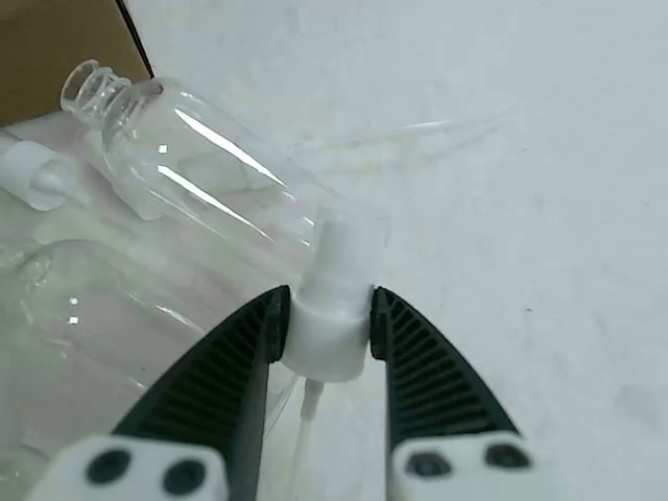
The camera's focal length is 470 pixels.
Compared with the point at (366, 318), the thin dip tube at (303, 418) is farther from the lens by 4.2 centimeters.
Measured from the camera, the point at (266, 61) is 23.8 centimeters away.
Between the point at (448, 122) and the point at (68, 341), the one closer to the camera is the point at (68, 341).
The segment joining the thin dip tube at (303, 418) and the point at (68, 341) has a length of 9.4 centimeters.
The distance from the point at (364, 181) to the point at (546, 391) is 11.7 centimeters.
